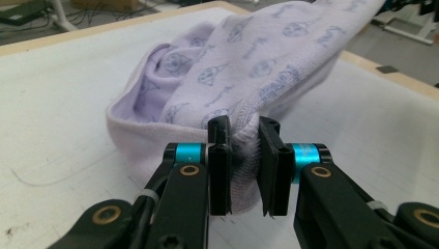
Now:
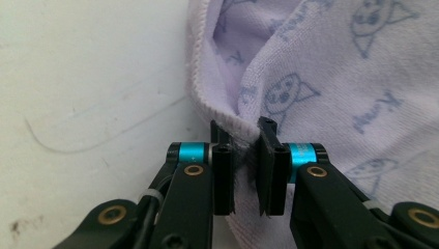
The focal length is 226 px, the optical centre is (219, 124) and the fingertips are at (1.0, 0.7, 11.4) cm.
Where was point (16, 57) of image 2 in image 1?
[1, 131]
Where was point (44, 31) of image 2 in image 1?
[22, 113]
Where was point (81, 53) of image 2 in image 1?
[51, 125]
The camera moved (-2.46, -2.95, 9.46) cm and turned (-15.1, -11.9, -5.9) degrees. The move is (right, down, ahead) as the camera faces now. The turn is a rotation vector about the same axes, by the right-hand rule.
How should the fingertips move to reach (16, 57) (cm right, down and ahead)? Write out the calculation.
Match in image 1: (1, 131)
Lens distortion: small
With the camera's turn undone = (1, 131) rotated by (15.1, 11.9, 5.9) degrees = (75, 56)
Shift in x = 75 - 16 = 59 px
Pixels from centre = 75 - 219 = -144 px
Depth = (focal length × move right - pixels from centre × move ahead) / shift = (226 × (-2.46) - (-144) × 9.46) / 59 = (-555.96 - (-1362.24)) / 59 = 806.28 / 59 = 13.7 cm
Right of the camera ≈ -12.5 cm
Down from the camera ≈ -4.1 cm
Offset = (right, down, depth) - fingertips = (-12.5, -4.1, 13.7) - (1.0, 0.7, 11.4) = (-13.5, -4.8, 2.3) cm
Between the fingers? no
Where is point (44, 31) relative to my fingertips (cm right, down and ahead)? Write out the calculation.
Match in image 1: (22, 113)
Lens distortion: small
With the camera's turn undone = (22, 113) rotated by (15.1, 11.9, 5.9) degrees = (90, 40)
Shift in x = 90 - 44 = 46 px
Pixels from centre = 90 - 219 = -129 px
Depth = (focal length × move right - pixels from centre × move ahead) / shift = (226 × (-2.46) - (-129) × 9.46) / 46 = (-555.96 - (-1220.34)) / 46 = 664.38 / 46 = 14.4 cm
Right of the camera ≈ -11.4 cm
Down from the camera ≈ -6.0 cm
Offset = (right, down, depth) - fingertips = (-11.4, -6.0, 14.4) - (1.0, 0.7, 11.4) = (-12.4, -6.7, 3.0) cm
Between the fingers? no
